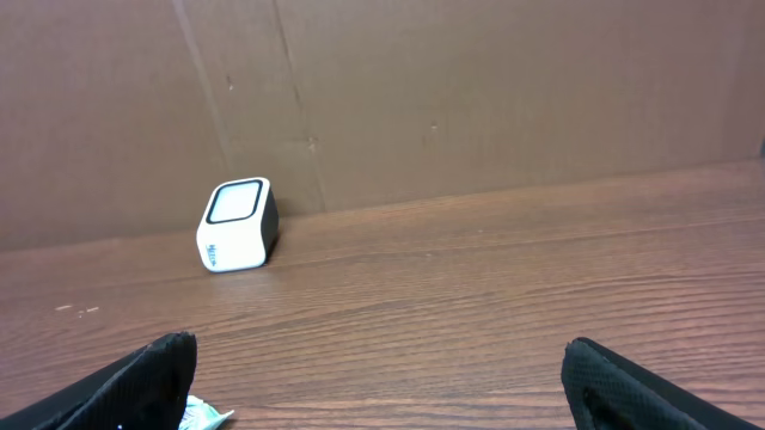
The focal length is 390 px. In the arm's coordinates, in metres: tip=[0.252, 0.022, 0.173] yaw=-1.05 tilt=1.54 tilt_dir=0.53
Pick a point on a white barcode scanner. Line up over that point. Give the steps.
White barcode scanner: pixel (237, 231)
Where the gripper would land: below the picture
Error right in the picture ≈ -0.213 m
Error up in the picture ≈ 0.372 m
Picture right, in the arm's axes = (cos(yaw), sin(yaw)) = (cos(-1.05), sin(-1.05)) = (0.498, -0.867)
Picture up, in the arm's axes = (-sin(yaw), cos(yaw)) = (0.867, 0.498)
Move = error right · picture right + error up · picture up = -0.213 · (0.498, -0.867) + 0.372 · (0.867, 0.498) = (0.216, 0.370) m
Goal = tip + move = (0.252, 0.022) + (0.216, 0.370) = (0.468, 0.392) m
Distance to move = √(0.216² + 0.370²) = 0.428 m
Lined up to begin with (within 0.02 m)? 0.428 ≥ 0.02, so no
